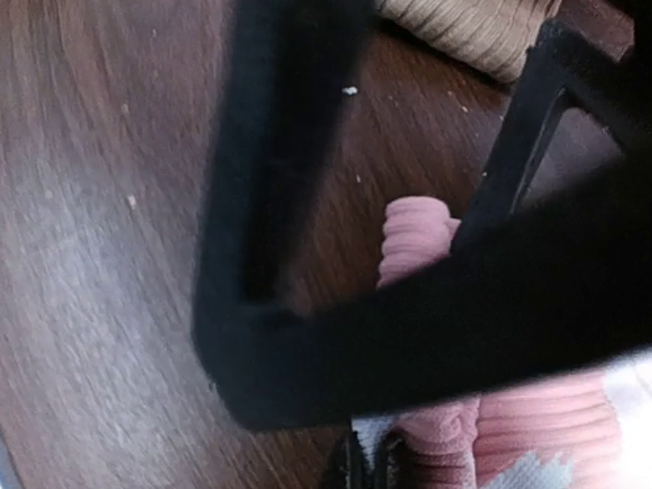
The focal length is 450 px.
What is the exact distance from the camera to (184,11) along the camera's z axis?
0.409 ft

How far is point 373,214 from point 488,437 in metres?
0.067

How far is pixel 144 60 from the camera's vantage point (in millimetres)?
118

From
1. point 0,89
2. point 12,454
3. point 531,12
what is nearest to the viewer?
point 12,454

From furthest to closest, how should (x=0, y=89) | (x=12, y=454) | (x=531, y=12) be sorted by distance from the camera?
(x=531, y=12) → (x=0, y=89) → (x=12, y=454)

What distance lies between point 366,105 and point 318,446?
0.095 metres

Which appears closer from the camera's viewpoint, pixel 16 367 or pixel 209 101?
pixel 16 367

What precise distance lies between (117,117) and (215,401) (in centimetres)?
8.0

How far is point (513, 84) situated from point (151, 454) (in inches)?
6.06

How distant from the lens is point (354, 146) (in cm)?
12.2

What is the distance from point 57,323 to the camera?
0.096 meters

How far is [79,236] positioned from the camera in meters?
0.102

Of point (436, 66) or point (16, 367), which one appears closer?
point (16, 367)

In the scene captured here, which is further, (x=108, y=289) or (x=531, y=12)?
(x=531, y=12)

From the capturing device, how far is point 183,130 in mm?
115

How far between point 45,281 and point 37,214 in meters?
0.018

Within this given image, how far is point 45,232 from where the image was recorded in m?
0.101

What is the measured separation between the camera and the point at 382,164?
122 millimetres

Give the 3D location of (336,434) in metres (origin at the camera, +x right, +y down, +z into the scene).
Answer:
(0.002, 0.046, 0.102)

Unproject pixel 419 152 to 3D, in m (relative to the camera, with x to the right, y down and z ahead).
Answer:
(0.027, -0.027, 0.126)

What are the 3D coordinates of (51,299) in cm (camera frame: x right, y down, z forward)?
(-6.9, 1.5, 9.7)

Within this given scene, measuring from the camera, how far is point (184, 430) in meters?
0.096

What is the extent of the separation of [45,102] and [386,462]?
5.09 inches
